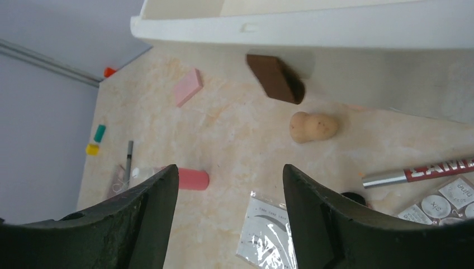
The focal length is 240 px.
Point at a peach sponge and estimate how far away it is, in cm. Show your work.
Pixel: (313, 126)
Endpoints: (289, 127), (339, 127)
Apparent size = 339 − 289 = 50 px
Physical size ≈ 5.8 cm
Depth = focal length × physical size / apparent size = 240 × 5.8 / 50 = 27.8 cm
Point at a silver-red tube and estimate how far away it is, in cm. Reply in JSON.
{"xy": [419, 172], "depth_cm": 22.6}
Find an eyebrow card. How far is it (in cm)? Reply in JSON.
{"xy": [268, 232], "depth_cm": 31.9}
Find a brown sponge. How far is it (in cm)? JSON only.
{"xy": [276, 78], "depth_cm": 12.0}
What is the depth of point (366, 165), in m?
0.264
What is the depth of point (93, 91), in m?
0.877
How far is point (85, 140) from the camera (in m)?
0.832
